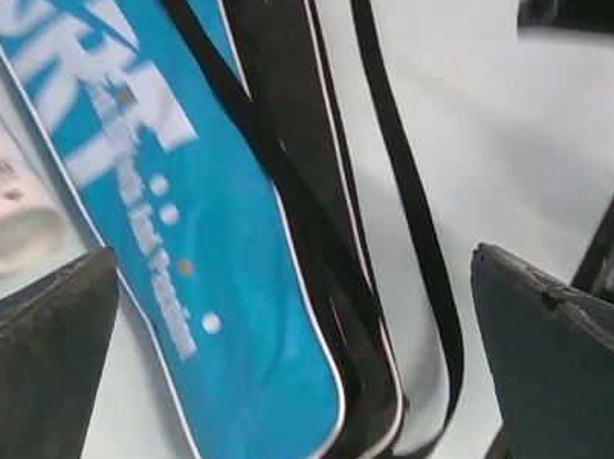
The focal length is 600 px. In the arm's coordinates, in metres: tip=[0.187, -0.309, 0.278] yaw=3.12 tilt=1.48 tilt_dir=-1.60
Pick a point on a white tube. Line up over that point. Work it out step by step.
White tube: at (0, 214)
Going straight down, the gripper lands at: (270, 437)
Offset right in the picture ≈ -0.171 m
Offset up in the picture ≈ 0.125 m
Picture right, in the arm's axes = (cos(yaw), sin(yaw)) = (cos(3.12), sin(3.12)) = (-1.000, 0.022)
Picture up, in the arm's axes = (-sin(yaw), cos(yaw)) = (-0.022, -1.000)
Move = offset right · picture right + offset up · picture up = -0.171 · (-1.000, 0.022) + 0.125 · (-0.022, -1.000) = (0.168, -0.129) m
Target = tip + move = (0.187, -0.309) + (0.168, -0.129) = (0.355, -0.438) m
Distance to move = √(0.168² + (-0.129)²) = 0.212 m
Lined up before the move (within 0.02 m)? 0.212 ≥ 0.02, so no
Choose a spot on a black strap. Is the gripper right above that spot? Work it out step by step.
Black strap: at (306, 209)
Going straight down, the gripper lands at: (270, 437)
Offset right in the picture ≈ 0.019 m
Offset up in the picture ≈ 0.137 m
Picture right, in the arm's axes = (cos(yaw), sin(yaw)) = (cos(3.12), sin(3.12)) = (-1.000, 0.022)
Picture up, in the arm's axes = (-sin(yaw), cos(yaw)) = (-0.022, -1.000)
Move = offset right · picture right + offset up · picture up = 0.019 · (-1.000, 0.022) + 0.137 · (-0.022, -1.000) = (-0.022, -0.137) m
Target = tip + move = (0.187, -0.309) + (-0.022, -0.137) = (0.165, -0.446) m
Distance to move = √((-0.022)² + (-0.137)²) = 0.139 m
Lined up (within 0.02 m)? 0.139 ≥ 0.02, so no
